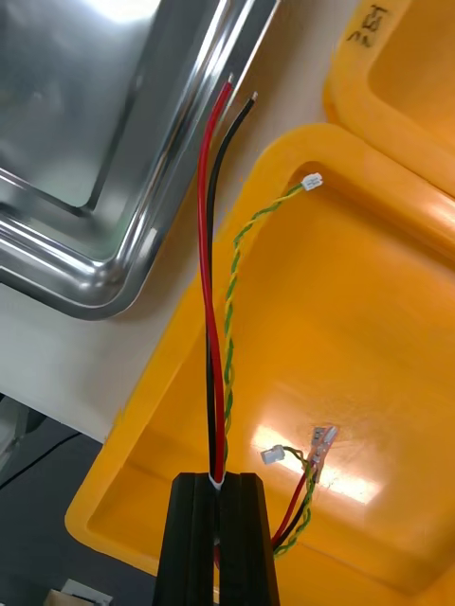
Operator: Farther one, the point at (136, 398) or the point at (323, 375)?
a) the point at (136, 398)
b) the point at (323, 375)
Robot: b) the point at (323, 375)
Operator: Report the point-to-point distance between the point at (275, 77) and the point at (241, 466).
a) 19.4 centimeters
b) 28.0 centimeters
Robot: b) 28.0 centimeters
Operator: Checking: how far is the point at (103, 43) from my camera right now?
a) 13.1 centimeters
b) 8.4 centimeters
c) 5.4 centimeters
d) 20.2 centimeters
Robot: d) 20.2 centimeters
Operator: Give me the depth of the point at (177, 405).
a) 49.3 centimeters
b) 29.2 centimeters
Robot: b) 29.2 centimeters
Operator: Find the real distance, not the image one, between the point at (177, 405) and the point at (93, 164).
a) 18.3 centimeters
b) 40.1 centimeters
Robot: a) 18.3 centimeters
